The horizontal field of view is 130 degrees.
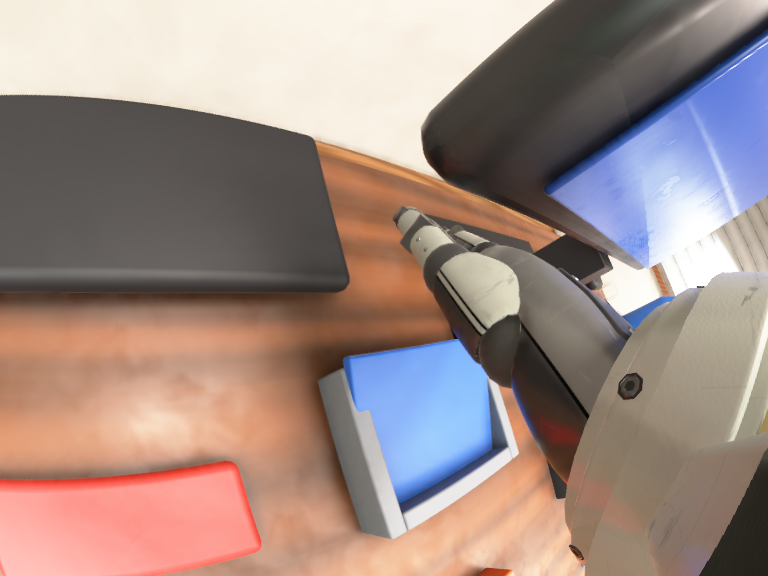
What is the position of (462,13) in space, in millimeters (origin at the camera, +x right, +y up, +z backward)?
(283, 990, -916)

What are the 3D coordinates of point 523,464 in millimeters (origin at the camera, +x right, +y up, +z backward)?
(136, -172, -279)

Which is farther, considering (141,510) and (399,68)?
(399,68)

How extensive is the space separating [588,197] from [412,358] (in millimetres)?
133

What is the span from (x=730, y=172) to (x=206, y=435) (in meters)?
0.367

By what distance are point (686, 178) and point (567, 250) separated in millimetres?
182

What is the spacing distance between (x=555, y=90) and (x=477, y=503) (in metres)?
0.273

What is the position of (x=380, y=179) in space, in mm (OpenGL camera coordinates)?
(-4, 111, -333)

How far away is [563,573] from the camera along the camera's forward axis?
0.800 ft

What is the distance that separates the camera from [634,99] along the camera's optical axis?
7.6 cm

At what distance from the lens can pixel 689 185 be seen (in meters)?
0.141

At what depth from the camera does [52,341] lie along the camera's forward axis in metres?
0.107

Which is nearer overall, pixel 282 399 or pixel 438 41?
pixel 282 399

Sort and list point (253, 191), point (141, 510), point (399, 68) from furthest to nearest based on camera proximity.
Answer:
point (399, 68) > point (253, 191) > point (141, 510)

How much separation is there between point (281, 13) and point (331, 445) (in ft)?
3.794

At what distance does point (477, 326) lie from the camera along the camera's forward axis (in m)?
0.079

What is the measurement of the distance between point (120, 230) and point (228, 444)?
12.1 cm

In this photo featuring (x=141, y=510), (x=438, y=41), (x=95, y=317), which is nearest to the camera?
(x=141, y=510)

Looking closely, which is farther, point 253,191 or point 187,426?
point 253,191

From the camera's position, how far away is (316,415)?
0.608ft

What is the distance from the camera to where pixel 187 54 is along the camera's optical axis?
0.782 m

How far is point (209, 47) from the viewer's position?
795 millimetres

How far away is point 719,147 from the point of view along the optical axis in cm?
10.2
